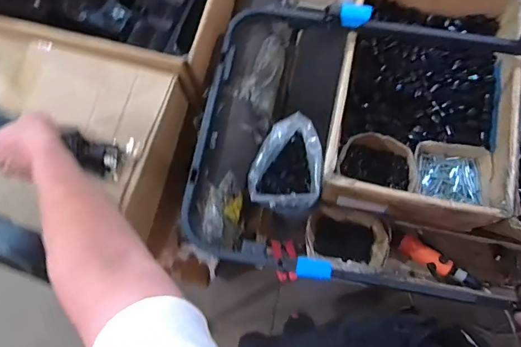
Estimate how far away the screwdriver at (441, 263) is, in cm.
91.0
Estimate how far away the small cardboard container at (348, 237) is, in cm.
92.2
